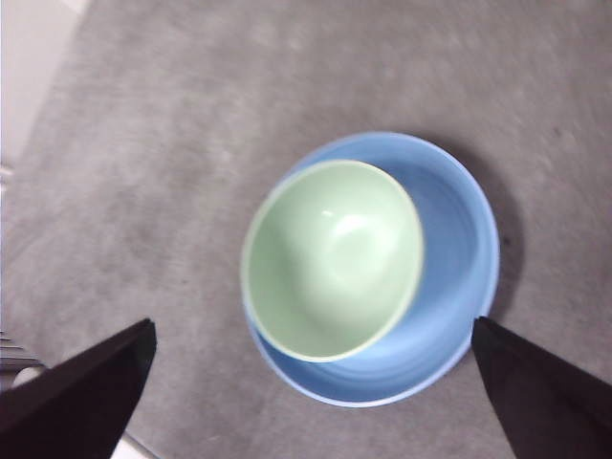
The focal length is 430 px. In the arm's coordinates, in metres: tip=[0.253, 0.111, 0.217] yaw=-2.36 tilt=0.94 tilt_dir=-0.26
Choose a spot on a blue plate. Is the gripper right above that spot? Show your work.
Blue plate: at (424, 346)
Going straight down, the gripper lands at: (487, 376)
Error right in the picture: about -0.038 m
Error up in the picture: about 0.020 m
Picture right, in the arm's axes = (cos(yaw), sin(yaw)) = (cos(-2.36), sin(-2.36)) = (-0.710, -0.704)
Picture up, in the arm's axes = (-sin(yaw), cos(yaw)) = (0.704, -0.710)
Move = error right * picture right + error up * picture up = -0.038 * (-0.710, -0.704) + 0.020 * (0.704, -0.710) = (0.041, 0.013) m
Goal = tip + move = (0.253, 0.111) + (0.041, 0.013) = (0.294, 0.124) m
Distance to move = sqrt(0.041^2 + 0.013^2) = 0.043 m
Lined up (within 0.02 m)? 0.043 >= 0.02, so no
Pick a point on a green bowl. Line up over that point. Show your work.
Green bowl: at (332, 267)
Going straight down, the gripper lands at: (487, 376)
Error right in the picture: about -0.106 m
Error up in the picture: about 0.085 m
Picture right, in the arm's axes = (cos(yaw), sin(yaw)) = (cos(-2.36), sin(-2.36)) = (-0.710, -0.704)
Picture up, in the arm's axes = (-sin(yaw), cos(yaw)) = (0.704, -0.710)
Move = error right * picture right + error up * picture up = -0.106 * (-0.710, -0.704) + 0.085 * (0.704, -0.710) = (0.135, 0.014) m
Goal = tip + move = (0.253, 0.111) + (0.135, 0.014) = (0.388, 0.125) m
Distance to move = sqrt(0.135^2 + 0.014^2) = 0.136 m
Already lined up (within 0.02 m)? 0.136 >= 0.02, so no
